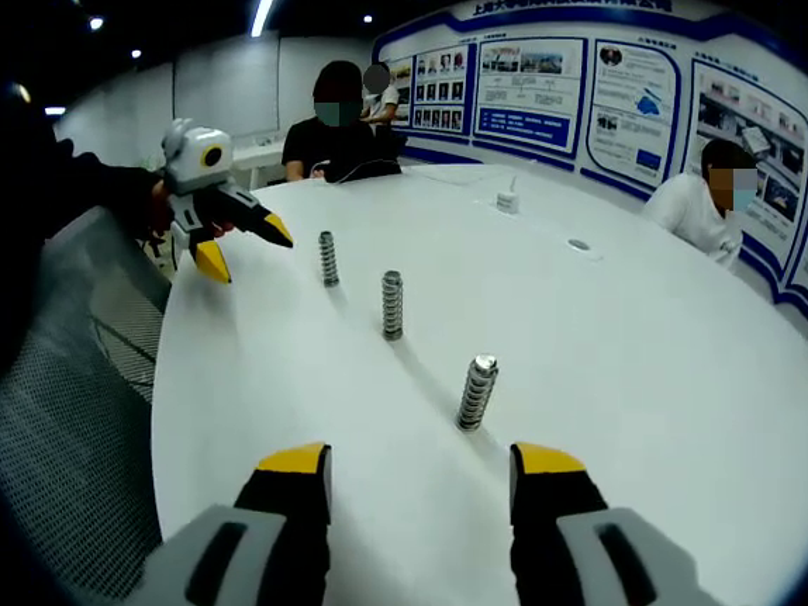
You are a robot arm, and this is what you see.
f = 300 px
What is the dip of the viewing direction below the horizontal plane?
35 deg.

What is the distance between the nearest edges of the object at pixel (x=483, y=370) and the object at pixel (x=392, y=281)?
8.7 cm.

